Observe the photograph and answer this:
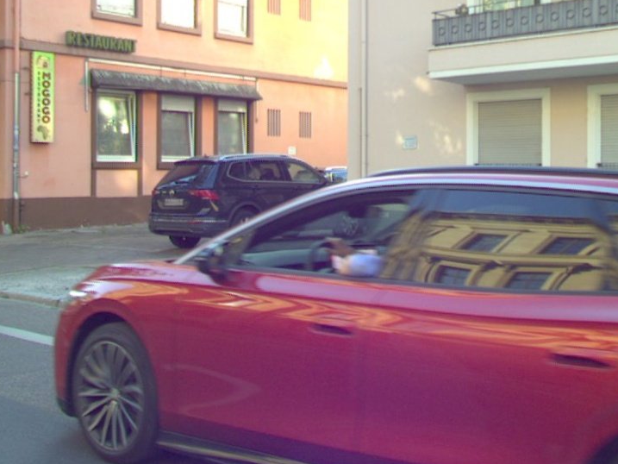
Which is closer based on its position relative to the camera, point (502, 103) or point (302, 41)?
point (502, 103)

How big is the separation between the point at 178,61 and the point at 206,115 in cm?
164

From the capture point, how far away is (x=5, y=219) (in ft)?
62.7

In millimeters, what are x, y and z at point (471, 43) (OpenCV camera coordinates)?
(2907, -3263, 15072)

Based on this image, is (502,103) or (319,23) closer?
(502,103)

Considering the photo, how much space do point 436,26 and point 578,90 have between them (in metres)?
2.77

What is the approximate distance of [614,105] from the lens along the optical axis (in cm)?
1479

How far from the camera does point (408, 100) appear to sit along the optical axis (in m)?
17.5

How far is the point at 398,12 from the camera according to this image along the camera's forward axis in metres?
17.6

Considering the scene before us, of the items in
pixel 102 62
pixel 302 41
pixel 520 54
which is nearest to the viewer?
pixel 520 54

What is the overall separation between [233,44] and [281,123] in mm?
2924

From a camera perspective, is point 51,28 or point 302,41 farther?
point 302,41

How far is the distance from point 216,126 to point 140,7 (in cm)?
391

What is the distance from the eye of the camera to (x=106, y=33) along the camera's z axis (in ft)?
68.5

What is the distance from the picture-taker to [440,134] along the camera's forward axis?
17066 mm

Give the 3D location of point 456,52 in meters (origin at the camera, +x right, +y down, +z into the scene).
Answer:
(2.67, -3.16, 15.33)

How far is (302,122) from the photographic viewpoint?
26.5m

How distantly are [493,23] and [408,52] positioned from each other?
2.84m

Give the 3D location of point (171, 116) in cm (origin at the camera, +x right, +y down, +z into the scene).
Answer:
(-400, -329, 2474)

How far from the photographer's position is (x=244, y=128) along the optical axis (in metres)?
24.8

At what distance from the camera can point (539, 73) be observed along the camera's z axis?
15004 millimetres

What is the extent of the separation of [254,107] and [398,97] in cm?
793

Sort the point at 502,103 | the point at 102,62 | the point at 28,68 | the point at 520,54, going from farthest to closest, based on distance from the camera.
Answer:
1. the point at 102,62
2. the point at 28,68
3. the point at 502,103
4. the point at 520,54
